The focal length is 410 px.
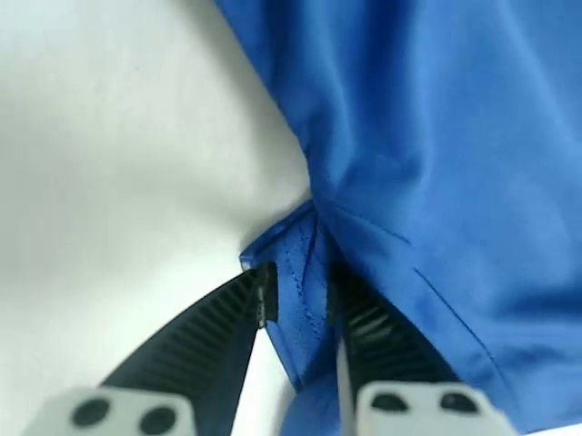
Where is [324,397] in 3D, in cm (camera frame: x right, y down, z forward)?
(0.9, 6.2, 14.3)

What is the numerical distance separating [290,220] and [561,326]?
102 mm

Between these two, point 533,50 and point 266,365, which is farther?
point 266,365

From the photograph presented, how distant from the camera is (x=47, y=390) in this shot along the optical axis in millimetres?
142

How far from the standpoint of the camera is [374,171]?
126 millimetres

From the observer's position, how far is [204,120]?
12.4 cm

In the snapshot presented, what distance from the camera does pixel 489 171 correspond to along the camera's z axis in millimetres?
132

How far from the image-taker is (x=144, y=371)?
8.4 centimetres

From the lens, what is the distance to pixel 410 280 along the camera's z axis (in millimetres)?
136

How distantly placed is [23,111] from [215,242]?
67 mm

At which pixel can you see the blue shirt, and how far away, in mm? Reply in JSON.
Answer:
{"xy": [437, 136], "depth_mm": 127}

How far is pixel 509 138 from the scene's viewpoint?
0.129 metres

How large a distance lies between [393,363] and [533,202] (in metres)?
0.082

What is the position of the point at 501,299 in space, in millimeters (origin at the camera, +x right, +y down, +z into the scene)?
(69, 28, 142)

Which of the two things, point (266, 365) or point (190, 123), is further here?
point (266, 365)

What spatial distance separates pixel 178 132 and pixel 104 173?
0.086 ft

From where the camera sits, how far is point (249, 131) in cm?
12.6
